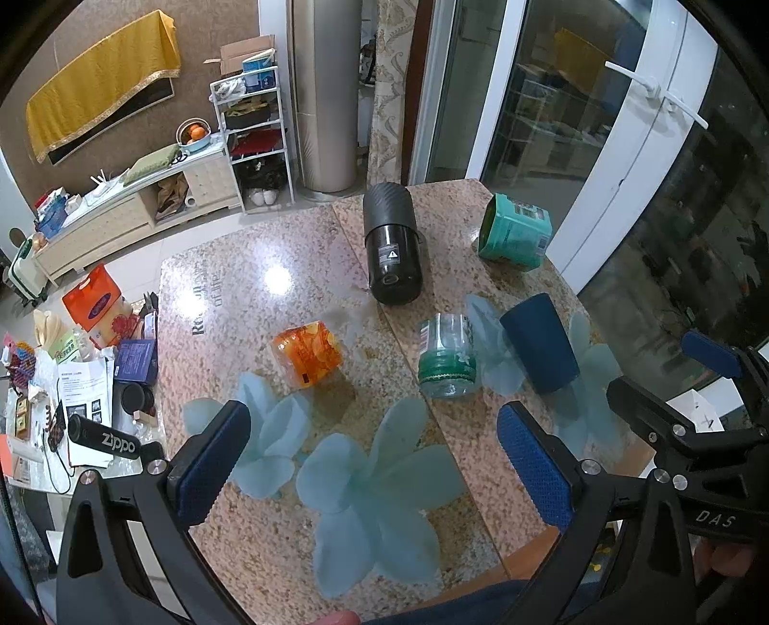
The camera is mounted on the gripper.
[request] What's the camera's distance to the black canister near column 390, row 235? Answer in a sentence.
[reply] The distance between the lens and the black canister near column 390, row 235 is 369 millimetres.
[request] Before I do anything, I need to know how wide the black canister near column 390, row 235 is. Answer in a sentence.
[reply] The black canister near column 390, row 235 has a width of 70 millimetres.
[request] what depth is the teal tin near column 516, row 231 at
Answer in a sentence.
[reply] The camera is separated from the teal tin near column 516, row 231 by 376 millimetres.
